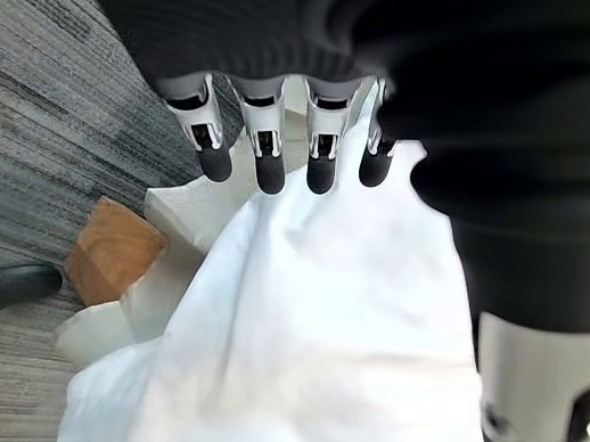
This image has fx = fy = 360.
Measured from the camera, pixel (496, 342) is 67 millimetres away.
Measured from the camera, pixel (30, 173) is 542 millimetres away.
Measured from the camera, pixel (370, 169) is 163 millimetres away.
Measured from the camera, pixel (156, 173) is 651 millimetres away.
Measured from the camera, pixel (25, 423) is 591 millimetres away.
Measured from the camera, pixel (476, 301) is 68 millimetres away.
